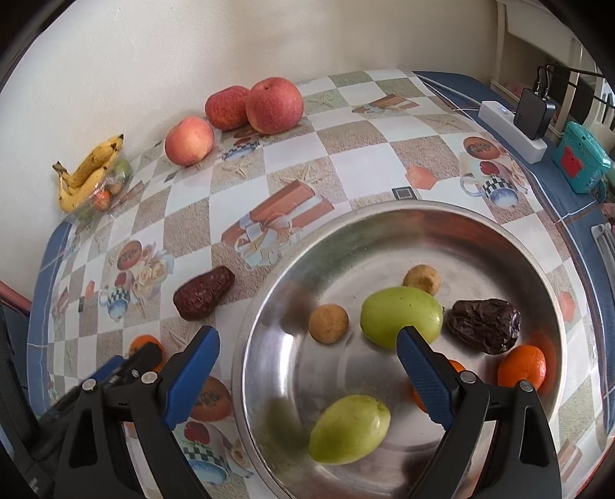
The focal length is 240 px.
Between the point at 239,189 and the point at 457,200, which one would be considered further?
the point at 239,189

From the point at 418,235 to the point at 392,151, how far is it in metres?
0.105

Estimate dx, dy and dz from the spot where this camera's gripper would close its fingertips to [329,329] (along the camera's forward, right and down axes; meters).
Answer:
(0.010, 0.013, 0.004)

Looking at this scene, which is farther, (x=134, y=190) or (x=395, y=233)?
(x=134, y=190)

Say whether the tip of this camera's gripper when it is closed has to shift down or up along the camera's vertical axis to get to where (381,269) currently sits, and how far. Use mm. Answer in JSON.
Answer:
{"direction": "up", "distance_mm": 32}

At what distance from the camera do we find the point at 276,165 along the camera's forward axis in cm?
23.3

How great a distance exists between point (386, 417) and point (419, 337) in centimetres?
5.2

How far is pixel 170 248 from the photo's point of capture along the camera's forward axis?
0.224 meters

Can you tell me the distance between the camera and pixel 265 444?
11.0 centimetres

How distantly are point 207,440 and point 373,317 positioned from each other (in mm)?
161

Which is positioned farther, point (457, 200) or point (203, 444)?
point (457, 200)

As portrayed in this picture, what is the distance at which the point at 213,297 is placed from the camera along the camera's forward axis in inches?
6.78

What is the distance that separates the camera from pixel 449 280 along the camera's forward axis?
0.155m

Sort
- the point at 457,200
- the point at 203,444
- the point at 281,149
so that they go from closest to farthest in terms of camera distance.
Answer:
the point at 203,444
the point at 457,200
the point at 281,149

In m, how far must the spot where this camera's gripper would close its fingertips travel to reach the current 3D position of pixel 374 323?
0.038

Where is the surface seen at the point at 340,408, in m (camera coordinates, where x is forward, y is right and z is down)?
(0.111, 0.018, 0.080)

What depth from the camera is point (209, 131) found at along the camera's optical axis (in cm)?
26.8

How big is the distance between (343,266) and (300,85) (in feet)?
1.162

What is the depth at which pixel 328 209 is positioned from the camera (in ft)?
0.653

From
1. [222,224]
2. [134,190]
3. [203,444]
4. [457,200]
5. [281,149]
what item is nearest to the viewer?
[203,444]

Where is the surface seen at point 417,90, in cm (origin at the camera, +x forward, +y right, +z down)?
(27.5, 18.1, -28.4)

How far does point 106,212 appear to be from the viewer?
0.309 metres

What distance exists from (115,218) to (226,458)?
373 millimetres

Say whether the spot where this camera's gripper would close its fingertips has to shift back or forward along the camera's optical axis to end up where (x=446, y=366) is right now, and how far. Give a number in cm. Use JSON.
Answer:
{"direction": "back", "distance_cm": 5.6}

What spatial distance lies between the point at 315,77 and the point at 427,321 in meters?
0.437

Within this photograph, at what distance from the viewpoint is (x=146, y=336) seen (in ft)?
0.535

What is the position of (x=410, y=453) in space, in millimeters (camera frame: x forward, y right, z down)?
(109, 71, 129)
